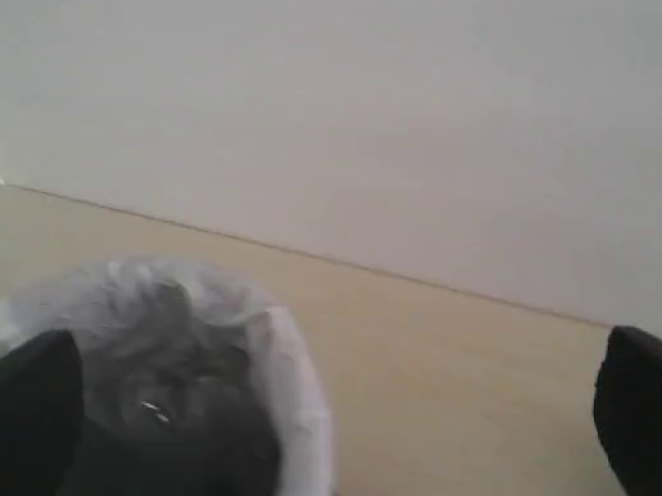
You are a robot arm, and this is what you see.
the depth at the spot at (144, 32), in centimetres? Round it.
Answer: Approx. 49 centimetres
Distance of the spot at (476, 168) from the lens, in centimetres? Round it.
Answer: Approx. 44 centimetres
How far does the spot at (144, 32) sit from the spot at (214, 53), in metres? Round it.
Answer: Approx. 0.07 metres
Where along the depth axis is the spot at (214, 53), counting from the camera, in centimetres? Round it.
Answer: Approx. 47 centimetres
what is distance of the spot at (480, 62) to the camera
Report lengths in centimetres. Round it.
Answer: Approx. 37 centimetres
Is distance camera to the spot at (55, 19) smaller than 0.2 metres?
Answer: No
